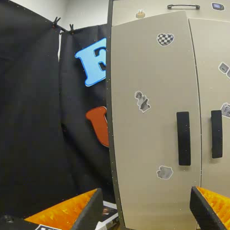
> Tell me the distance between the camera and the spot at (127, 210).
49.7 cm
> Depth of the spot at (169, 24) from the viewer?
39.2 cm
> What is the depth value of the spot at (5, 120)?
76.3 cm
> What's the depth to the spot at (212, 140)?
38.7 cm
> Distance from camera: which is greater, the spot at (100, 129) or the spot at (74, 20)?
the spot at (74, 20)
